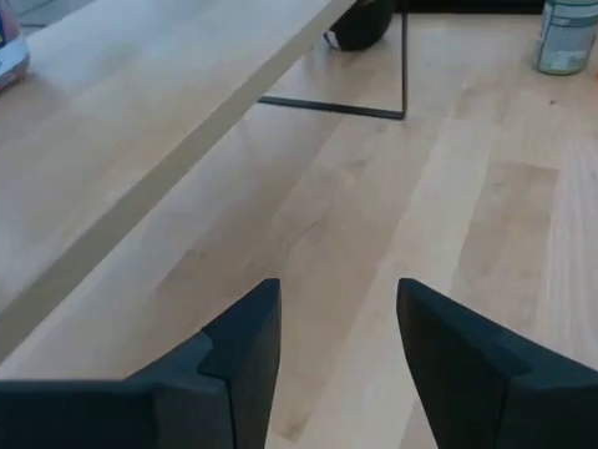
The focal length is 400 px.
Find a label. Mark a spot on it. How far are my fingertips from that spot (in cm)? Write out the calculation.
Where the fingertips would meet: at (342, 299), depth ≈ 11.0 cm
Label: at (571, 20), depth ≈ 34.7 cm
Forward = object depth − fingertip depth = 34.7 − 11.0 = 23.7 cm
Right of the fingertips ≈ 22.2 cm
Down from the fingertips ≈ -20.0 cm
Straight-line distance = √(forward² + right² + down²) = √(23.7² + 22.2² + (-20.0)²) = 38.1 cm
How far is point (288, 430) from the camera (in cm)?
20.7
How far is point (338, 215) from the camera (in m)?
0.31
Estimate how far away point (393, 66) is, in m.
0.45
